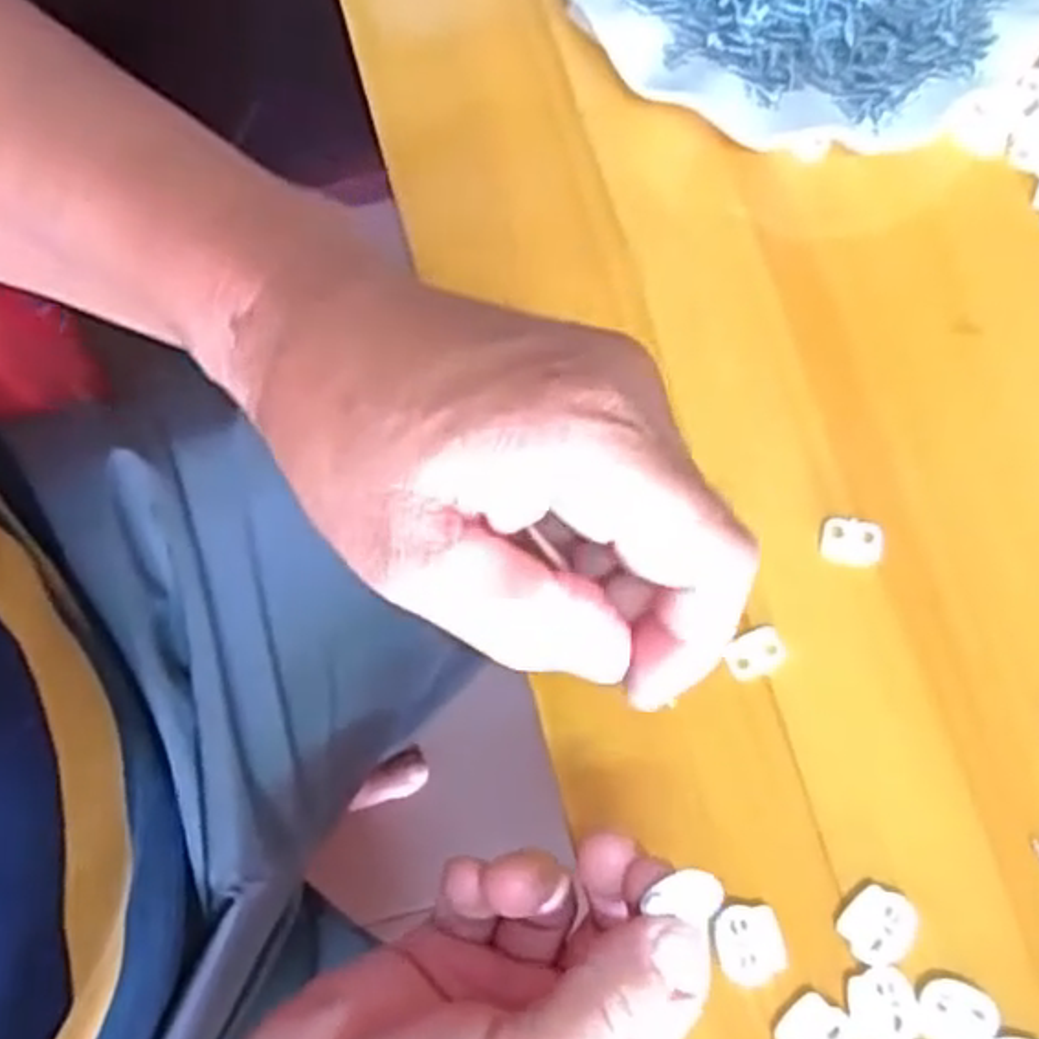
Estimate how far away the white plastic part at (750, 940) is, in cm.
34.8
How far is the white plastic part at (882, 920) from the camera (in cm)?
35.0
